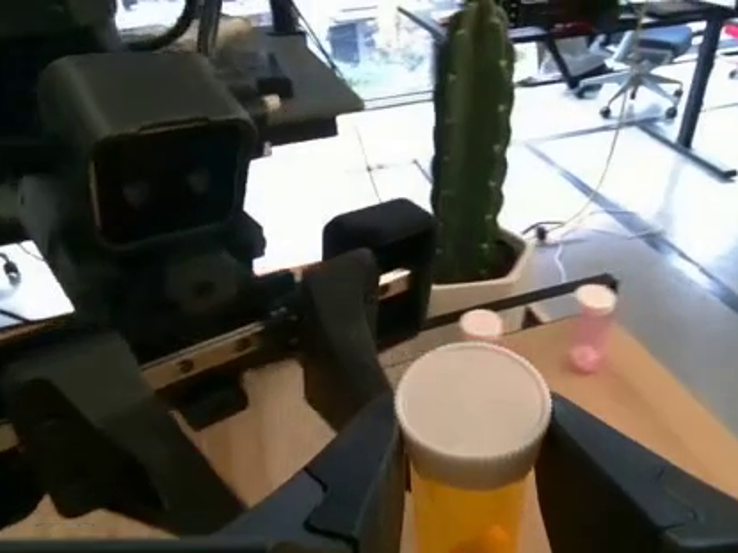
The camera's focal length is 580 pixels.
Suppose the pink bottle at x=594, y=297 and the white cap at x=472, y=395 were shifted, keeping their distances from the camera, so it looked straight through both. Which would be in front, the pink bottle at x=594, y=297 or the white cap at x=472, y=395?

the white cap

If a spotlight sweeping sideways lit the pink bottle at x=594, y=297 first and then the white cap at x=472, y=395, which way was it moving, right or left?

left

Drawing a vertical divider line midway between the white cap at x=472, y=395 and the pink bottle at x=594, y=297, which side of it is the white cap at x=472, y=395 on, right or left?

left

Someone says the pink bottle at x=594, y=297 is farther from the camera than the white cap at x=472, y=395. Are they right?

yes

